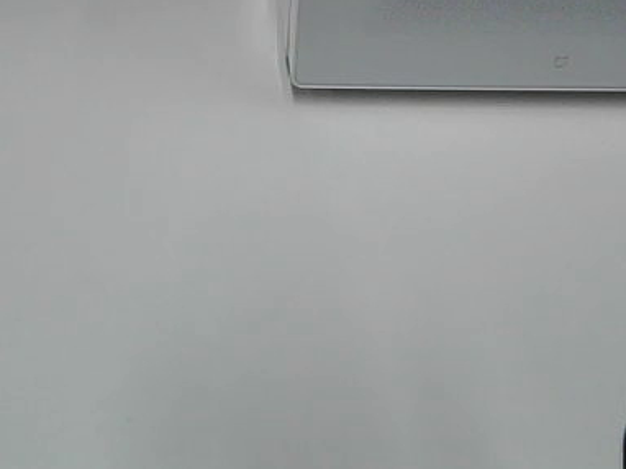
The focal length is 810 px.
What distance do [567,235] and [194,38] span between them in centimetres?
28.8

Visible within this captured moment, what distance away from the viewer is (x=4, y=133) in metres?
0.501

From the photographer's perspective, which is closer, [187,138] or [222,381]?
[222,381]

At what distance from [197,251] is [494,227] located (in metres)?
0.171

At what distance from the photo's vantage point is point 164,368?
402 mm

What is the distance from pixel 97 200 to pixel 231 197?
0.078 m

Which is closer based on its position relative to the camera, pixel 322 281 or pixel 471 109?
pixel 322 281

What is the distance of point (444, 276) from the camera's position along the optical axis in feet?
1.455

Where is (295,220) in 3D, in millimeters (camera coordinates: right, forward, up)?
(-10, 466, 8)

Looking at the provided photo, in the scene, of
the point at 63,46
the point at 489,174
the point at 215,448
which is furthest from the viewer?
the point at 63,46

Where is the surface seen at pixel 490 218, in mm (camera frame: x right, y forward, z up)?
(104, 472, 9)

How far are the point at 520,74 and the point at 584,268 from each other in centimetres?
13.9

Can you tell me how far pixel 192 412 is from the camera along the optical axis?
1.274 ft

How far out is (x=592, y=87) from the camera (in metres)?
0.533

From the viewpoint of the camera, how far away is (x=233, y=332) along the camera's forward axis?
0.417m

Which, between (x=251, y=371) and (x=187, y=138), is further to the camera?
(x=187, y=138)

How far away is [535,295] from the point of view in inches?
17.26

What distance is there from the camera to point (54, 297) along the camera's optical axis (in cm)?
42.6

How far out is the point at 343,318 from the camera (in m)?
0.425

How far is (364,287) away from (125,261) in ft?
0.431

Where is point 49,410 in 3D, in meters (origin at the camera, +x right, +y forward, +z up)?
(-0.124, 0.385, -0.083)

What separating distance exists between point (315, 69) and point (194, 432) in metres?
0.237

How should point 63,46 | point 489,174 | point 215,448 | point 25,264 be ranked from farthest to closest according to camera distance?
point 63,46 → point 489,174 → point 25,264 → point 215,448
